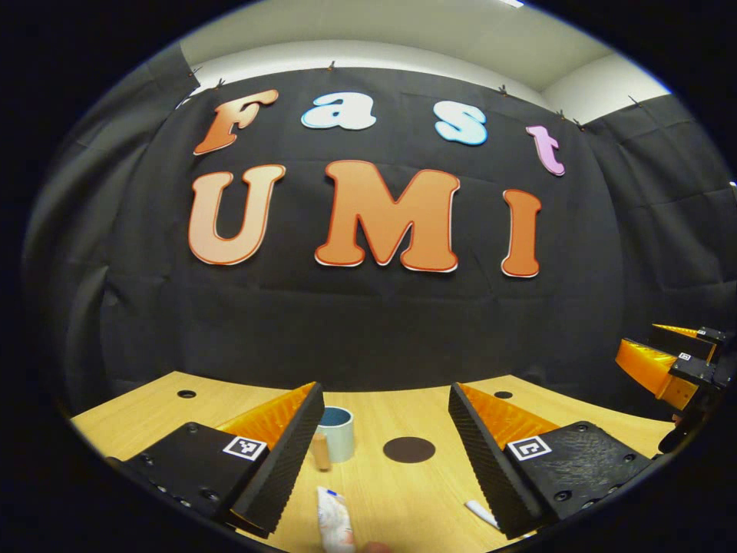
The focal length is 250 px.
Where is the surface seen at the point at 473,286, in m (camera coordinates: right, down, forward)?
(0.292, 0.030, 0.642)

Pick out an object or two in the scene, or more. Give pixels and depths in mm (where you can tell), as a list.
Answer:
- black cloth wall [382, 330]: 633 mm
- cup [338, 432]: 309 mm
- wooden desktop [144, 415]
- dark round coaster [410, 448]: 351 mm
- toothpaste [334, 522]
- toothbrush [481, 513]

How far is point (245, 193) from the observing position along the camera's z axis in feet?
1.955

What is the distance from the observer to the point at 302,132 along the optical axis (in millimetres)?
598

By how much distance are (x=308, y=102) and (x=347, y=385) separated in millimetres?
1006

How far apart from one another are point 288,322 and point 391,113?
76.0 cm

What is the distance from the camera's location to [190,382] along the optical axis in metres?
0.533

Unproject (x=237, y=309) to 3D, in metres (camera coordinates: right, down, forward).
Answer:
(-0.357, 0.100, 0.595)

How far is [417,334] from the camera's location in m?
0.641

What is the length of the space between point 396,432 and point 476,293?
462mm

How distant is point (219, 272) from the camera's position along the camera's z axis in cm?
59.7

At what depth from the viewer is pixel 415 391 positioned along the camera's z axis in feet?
2.108

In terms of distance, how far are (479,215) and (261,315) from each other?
0.681m

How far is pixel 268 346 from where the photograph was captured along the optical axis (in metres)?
0.601

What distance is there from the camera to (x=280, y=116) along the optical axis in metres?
0.598
